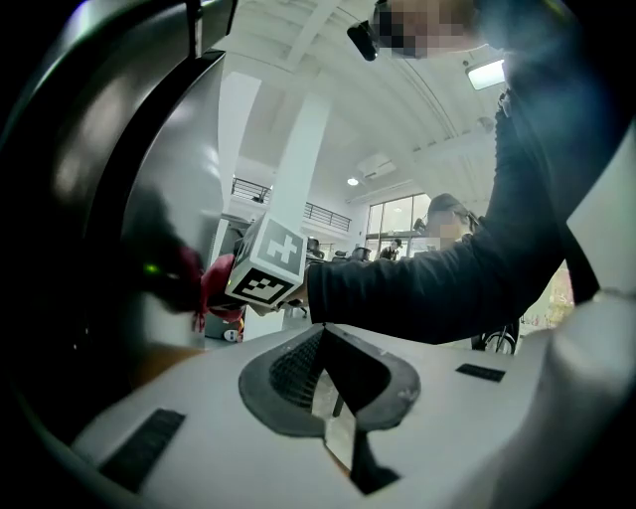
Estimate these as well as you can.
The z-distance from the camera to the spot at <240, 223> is 1155 mm.
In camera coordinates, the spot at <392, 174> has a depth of 4996 mm.
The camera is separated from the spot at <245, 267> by 123 mm.
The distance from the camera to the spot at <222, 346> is 968 mm.
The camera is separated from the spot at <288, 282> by 148 mm.
